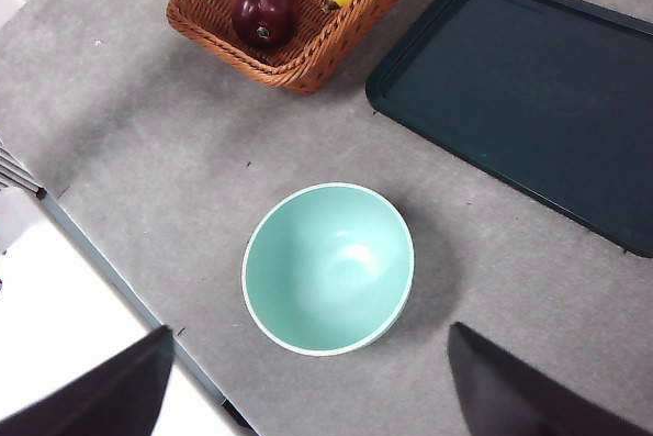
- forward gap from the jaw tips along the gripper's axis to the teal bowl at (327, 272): 23.7 cm
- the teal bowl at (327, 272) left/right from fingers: 1.3 cm to the right
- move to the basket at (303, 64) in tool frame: 0.6 cm to the left, 4.6 cm up and 31.1 cm forward
